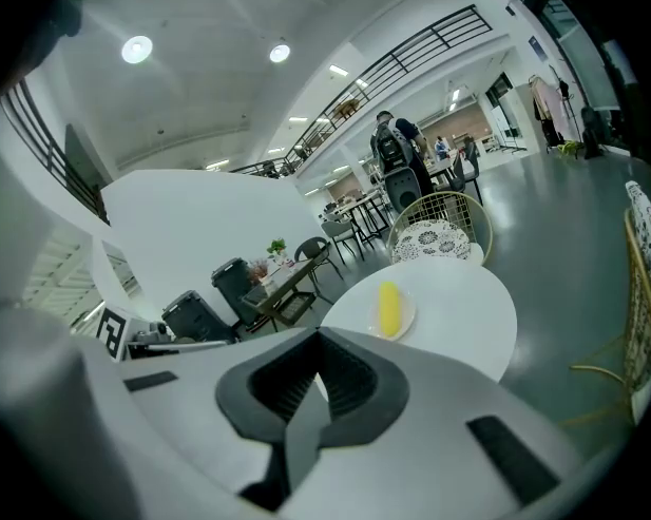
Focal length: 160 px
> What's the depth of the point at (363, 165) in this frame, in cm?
About 476.9 cm
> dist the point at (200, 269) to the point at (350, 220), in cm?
About 255.4 cm
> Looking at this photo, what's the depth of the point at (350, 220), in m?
About 2.215 m
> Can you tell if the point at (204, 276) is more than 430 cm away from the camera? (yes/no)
No
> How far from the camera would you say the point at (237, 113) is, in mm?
About 3543 mm
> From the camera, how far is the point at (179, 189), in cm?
About 221.0 cm
